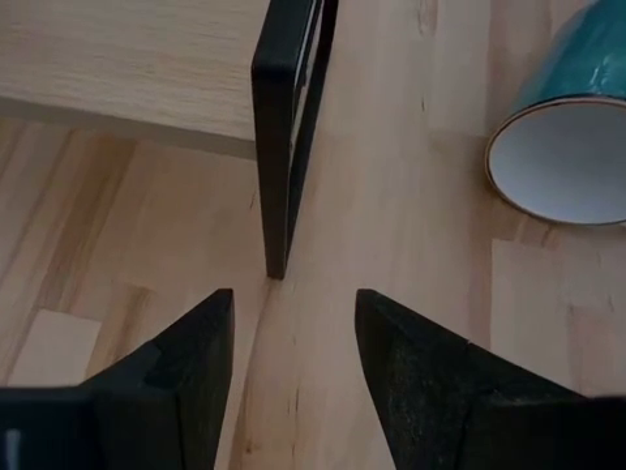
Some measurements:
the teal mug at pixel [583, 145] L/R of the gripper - right
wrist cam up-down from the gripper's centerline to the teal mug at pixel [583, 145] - 25 mm up
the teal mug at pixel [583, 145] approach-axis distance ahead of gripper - 140 mm
